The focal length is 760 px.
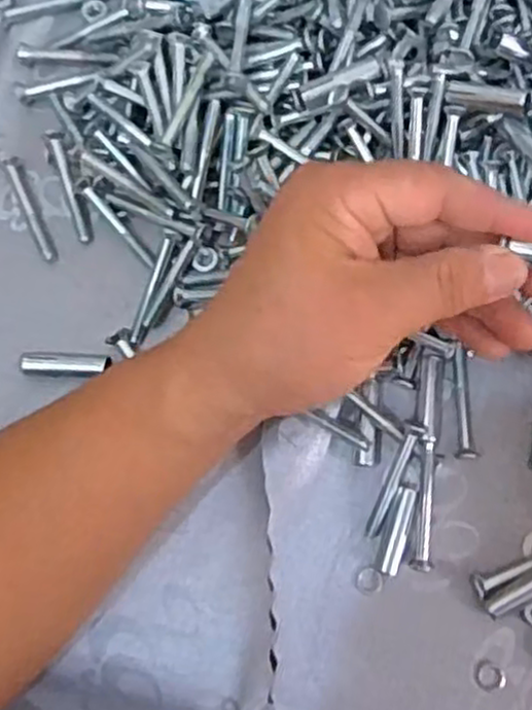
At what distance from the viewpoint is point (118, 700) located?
360mm

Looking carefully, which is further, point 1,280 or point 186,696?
point 1,280

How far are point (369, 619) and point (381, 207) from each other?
0.610 feet

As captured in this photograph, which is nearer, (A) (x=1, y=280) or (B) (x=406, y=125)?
(B) (x=406, y=125)

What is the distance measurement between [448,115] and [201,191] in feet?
0.400

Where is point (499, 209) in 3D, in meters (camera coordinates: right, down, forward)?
(0.084, -0.052, 0.261)

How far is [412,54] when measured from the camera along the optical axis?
1.164 feet

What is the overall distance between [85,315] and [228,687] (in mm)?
181

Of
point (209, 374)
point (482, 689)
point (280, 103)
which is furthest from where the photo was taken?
point (280, 103)

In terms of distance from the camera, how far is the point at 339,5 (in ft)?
1.171

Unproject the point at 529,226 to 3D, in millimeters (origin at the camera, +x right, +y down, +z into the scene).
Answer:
(96, -47, 264)

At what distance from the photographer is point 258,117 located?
0.356m

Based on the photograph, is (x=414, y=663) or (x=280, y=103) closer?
(x=414, y=663)

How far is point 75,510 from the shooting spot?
28.6 centimetres

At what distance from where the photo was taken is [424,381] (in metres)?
0.342

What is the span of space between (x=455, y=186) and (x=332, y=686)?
0.220 metres

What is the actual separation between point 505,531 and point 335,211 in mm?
174

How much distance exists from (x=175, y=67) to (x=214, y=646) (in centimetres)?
26.6

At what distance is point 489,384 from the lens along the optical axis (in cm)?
34.5

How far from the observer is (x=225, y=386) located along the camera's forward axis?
0.269m

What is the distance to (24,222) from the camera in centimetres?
39.2

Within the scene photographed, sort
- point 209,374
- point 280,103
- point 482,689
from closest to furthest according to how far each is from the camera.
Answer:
1. point 209,374
2. point 482,689
3. point 280,103

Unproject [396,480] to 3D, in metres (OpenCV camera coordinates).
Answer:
(0.059, 0.055, 0.336)
